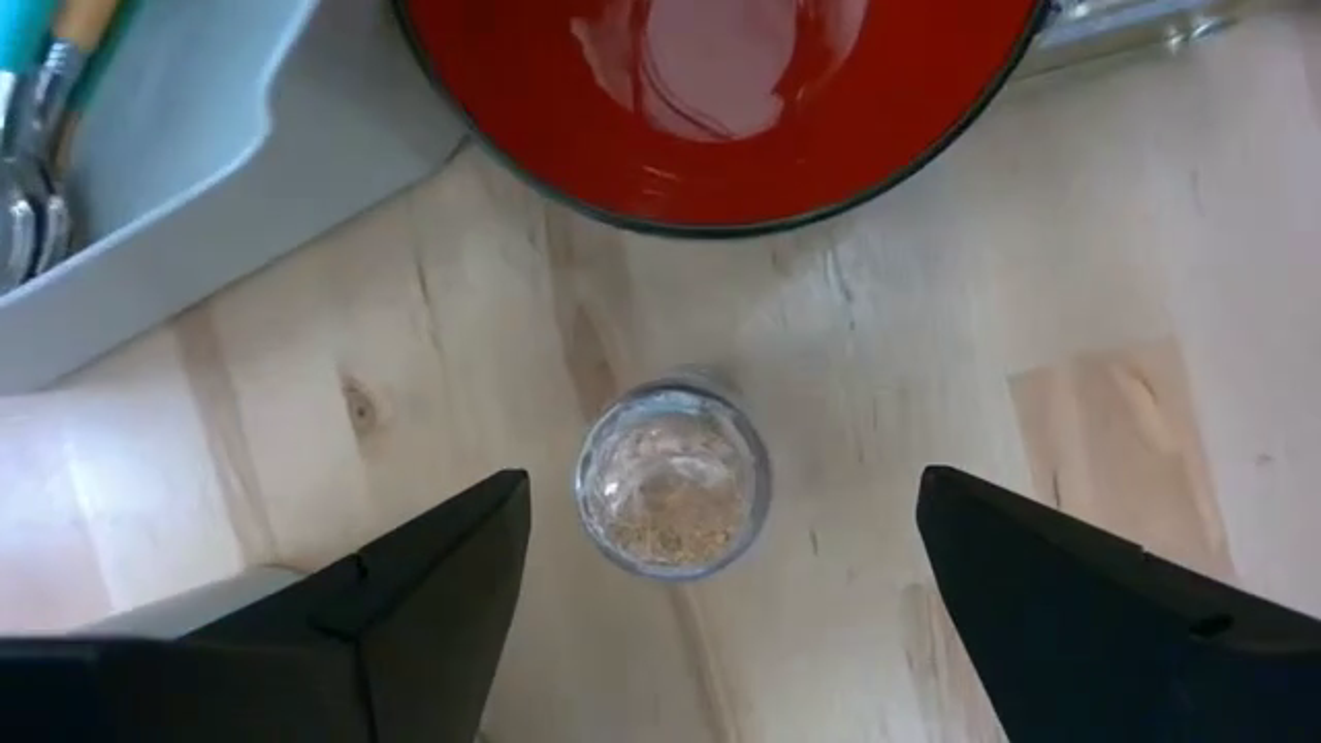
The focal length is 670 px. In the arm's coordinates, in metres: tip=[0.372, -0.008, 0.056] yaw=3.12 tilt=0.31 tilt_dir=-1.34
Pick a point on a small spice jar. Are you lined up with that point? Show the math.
Small spice jar: pixel (671, 477)
Spot straight below the gripper: (727, 481)
Offset right in the image: about -0.010 m
Offset up in the image: about 0.001 m
Image right, in the arm's axes = (cos(yaw), sin(yaw)) = (cos(3.12), sin(3.12)) = (-1.000, 0.022)
Image up, in the arm's axes = (-sin(yaw), cos(yaw)) = (-0.022, -1.000)
Move = offset right * image right + offset up * image up = -0.010 * (-1.000, 0.022) + 0.001 * (-0.022, -1.000) = (0.010, -0.001) m
Goal = tip + move = (0.372, -0.008) + (0.010, -0.001) = (0.382, -0.009) m
Length of the move = sqrt(0.010^2 + (-0.001)^2) = 0.010 m
Lined up (within 0.02 m)? 0.010 < 0.02, so yes
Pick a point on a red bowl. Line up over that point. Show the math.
Red bowl: pixel (713, 116)
Spot straight below the gripper: (727, 481)
Offset right in the image: about -0.003 m
Offset up in the image: about 0.075 m
Image right, in the arm's axes = (cos(yaw), sin(yaw)) = (cos(3.12), sin(3.12)) = (-1.000, 0.022)
Image up, in the arm's axes = (-sin(yaw), cos(yaw)) = (-0.022, -1.000)
Move = offset right * image right + offset up * image up = -0.003 * (-1.000, 0.022) + 0.075 * (-0.022, -1.000) = (0.001, -0.075) m
Goal = tip + move = (0.372, -0.008) + (0.001, -0.075) = (0.373, -0.083) m
Length of the move = sqrt(0.001^2 + (-0.075)^2) = 0.075 m
Lined up before moving (within 0.02 m)? 0.075 >= 0.02, so no
